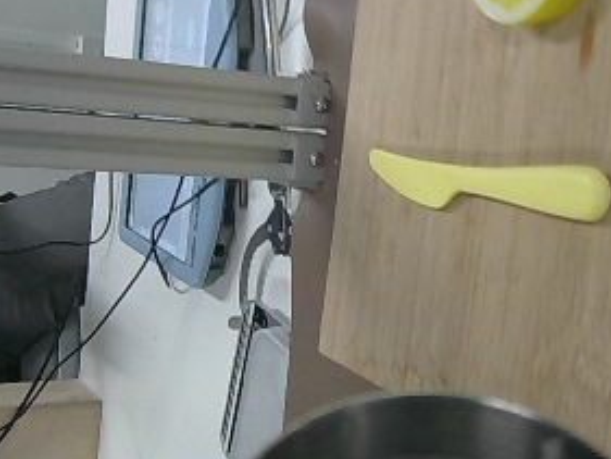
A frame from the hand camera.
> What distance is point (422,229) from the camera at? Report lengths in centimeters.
52
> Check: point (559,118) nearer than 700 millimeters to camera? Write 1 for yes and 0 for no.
1
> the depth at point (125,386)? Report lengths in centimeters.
118
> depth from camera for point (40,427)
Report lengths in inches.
48
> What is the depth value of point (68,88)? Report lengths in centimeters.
53
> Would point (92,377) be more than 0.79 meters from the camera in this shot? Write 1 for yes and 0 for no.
1
